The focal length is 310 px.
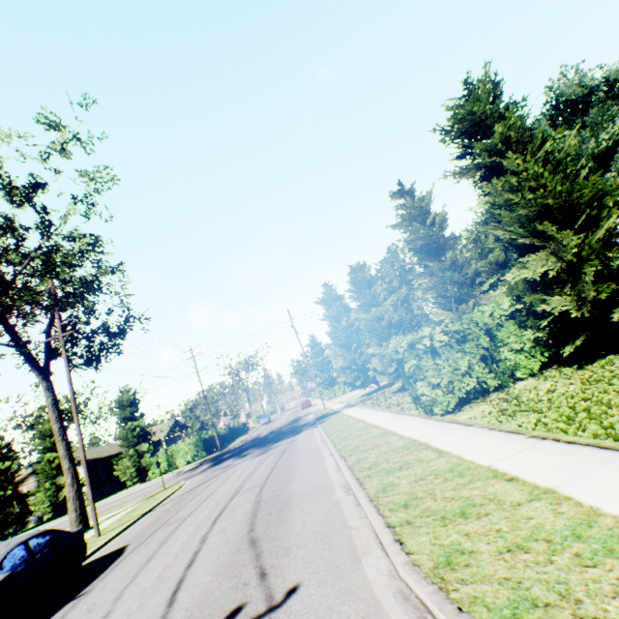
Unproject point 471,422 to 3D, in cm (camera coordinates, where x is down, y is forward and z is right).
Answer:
(284, 779, 408)

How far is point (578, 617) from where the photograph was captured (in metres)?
2.21

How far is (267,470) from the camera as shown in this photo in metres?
12.8

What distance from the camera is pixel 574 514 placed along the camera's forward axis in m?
3.22

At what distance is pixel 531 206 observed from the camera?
8.95m

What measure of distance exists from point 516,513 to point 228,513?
25.7 ft

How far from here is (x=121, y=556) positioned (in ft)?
29.0

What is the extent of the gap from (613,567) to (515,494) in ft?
5.08

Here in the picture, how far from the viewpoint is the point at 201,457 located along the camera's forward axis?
32719mm

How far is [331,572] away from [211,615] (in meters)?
1.76

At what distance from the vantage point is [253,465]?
50.7 feet

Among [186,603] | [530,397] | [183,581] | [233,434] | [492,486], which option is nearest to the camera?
[492,486]

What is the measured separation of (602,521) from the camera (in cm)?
298

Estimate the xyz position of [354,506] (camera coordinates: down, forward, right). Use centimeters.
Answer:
(376, 592, 86)

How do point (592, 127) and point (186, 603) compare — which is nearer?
point (186, 603)

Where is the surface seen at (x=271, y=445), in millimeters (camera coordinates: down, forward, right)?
(9241, 21047, -2598)

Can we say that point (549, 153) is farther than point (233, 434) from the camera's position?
No

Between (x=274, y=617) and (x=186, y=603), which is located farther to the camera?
(x=186, y=603)

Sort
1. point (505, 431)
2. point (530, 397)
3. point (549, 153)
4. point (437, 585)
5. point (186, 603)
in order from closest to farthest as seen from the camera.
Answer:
1. point (437, 585)
2. point (186, 603)
3. point (505, 431)
4. point (530, 397)
5. point (549, 153)

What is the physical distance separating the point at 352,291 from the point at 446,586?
67.3ft

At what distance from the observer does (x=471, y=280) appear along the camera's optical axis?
58.6 ft

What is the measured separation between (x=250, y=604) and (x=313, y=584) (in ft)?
3.05

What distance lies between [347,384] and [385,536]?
27.2 m
